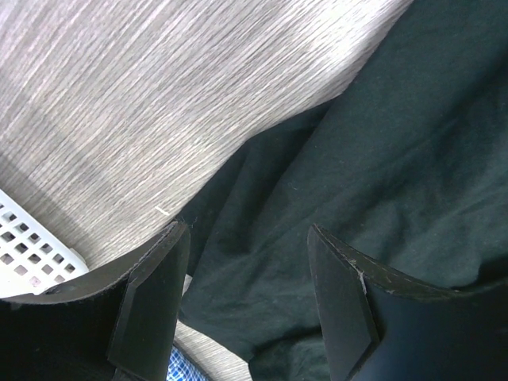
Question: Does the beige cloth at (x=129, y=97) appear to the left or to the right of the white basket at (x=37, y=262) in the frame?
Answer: Right.

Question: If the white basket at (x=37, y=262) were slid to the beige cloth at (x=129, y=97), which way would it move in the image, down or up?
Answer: Up.

